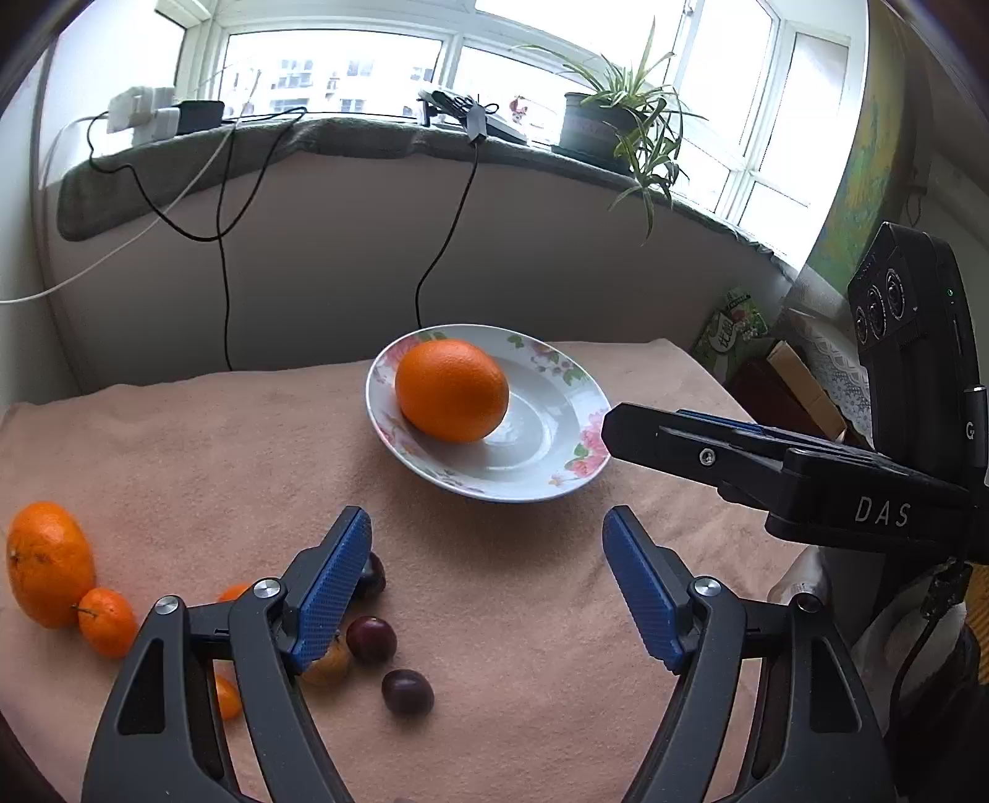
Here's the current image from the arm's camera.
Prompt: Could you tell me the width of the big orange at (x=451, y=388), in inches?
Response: 2.7 inches

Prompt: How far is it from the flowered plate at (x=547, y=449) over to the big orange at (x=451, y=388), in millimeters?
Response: 93 millimeters

